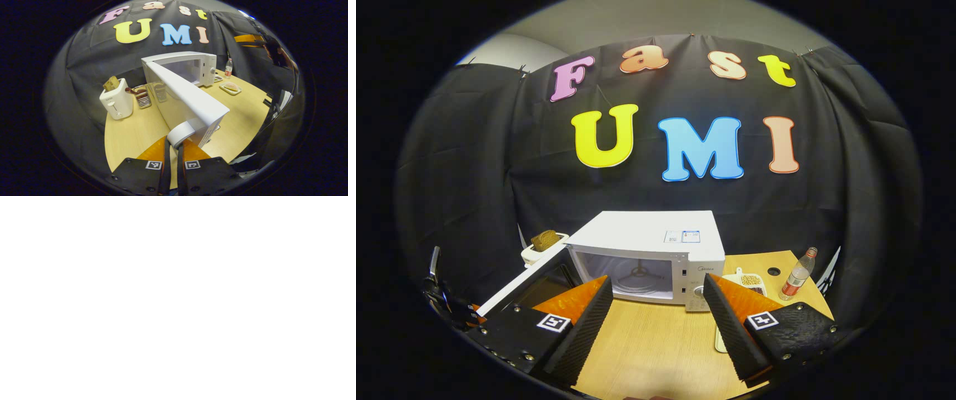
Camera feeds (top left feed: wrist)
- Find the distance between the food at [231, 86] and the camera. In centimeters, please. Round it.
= 55
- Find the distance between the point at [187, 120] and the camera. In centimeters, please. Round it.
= 13
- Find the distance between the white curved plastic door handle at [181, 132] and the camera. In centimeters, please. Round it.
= 11
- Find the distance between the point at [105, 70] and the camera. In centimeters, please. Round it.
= 50
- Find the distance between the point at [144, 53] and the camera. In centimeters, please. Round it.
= 61
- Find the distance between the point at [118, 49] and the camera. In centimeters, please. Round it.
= 48
